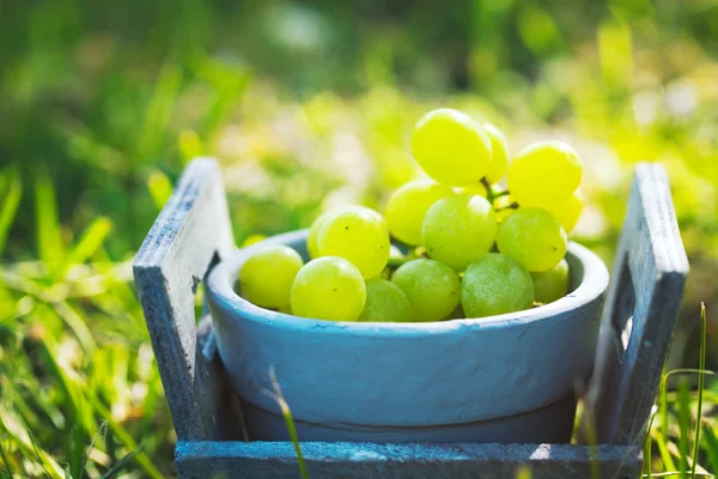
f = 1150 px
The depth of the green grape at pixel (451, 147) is 0.32 metres.
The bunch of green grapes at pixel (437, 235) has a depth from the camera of 0.31 metres.
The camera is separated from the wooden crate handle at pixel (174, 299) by 0.29 metres.
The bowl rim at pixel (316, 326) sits 0.29 metres from the camera.
